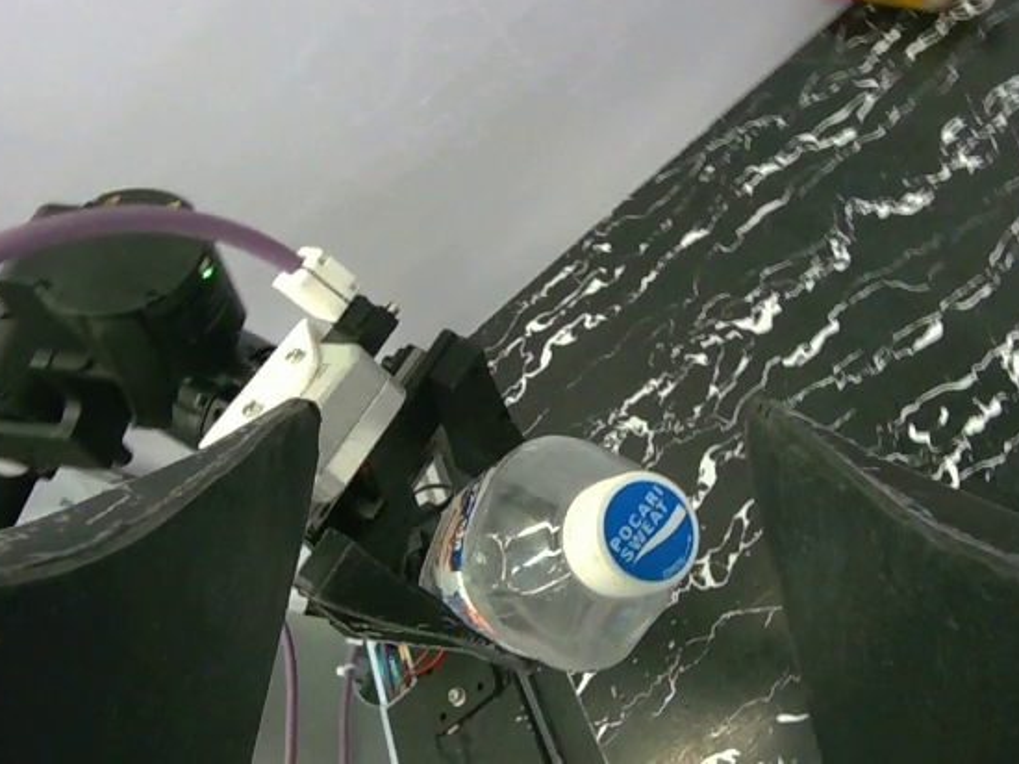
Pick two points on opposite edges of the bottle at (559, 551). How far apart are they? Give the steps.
True size: about 6.6 cm
Edge pixels: (504, 646), (616, 456)
Apparent size = sqrt((616 - 504)^2 + (646 - 456)^2) = 221 px
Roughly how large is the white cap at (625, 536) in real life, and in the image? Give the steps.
True size: about 3.4 cm
Edge pixels: (565, 557), (693, 514)
Apparent size = sqrt((693 - 565)^2 + (557 - 514)^2) = 135 px
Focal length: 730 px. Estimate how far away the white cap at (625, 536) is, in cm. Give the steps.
Distance from the camera = focal length * true size / apparent size = 730 * 3.4 / 135 = 18.4 cm
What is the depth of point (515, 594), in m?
0.208
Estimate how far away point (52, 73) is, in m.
0.571
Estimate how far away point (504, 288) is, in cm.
83.2
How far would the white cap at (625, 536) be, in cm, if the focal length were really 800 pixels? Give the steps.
Distance from the camera = focal length * true size / apparent size = 800 * 3.4 / 135 = 20.1 cm
